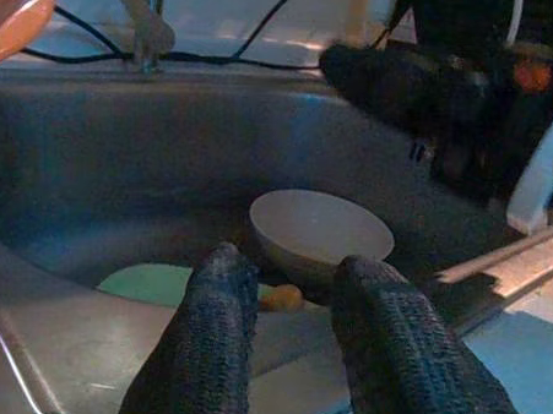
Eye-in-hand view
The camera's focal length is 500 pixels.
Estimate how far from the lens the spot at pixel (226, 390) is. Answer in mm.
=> about 63 mm
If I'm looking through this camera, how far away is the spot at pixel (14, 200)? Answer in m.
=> about 0.427 m
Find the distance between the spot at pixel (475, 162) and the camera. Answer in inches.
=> about 7.8 in
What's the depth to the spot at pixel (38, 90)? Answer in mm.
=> about 430 mm
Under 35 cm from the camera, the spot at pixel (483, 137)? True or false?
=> true
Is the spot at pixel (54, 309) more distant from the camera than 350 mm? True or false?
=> false
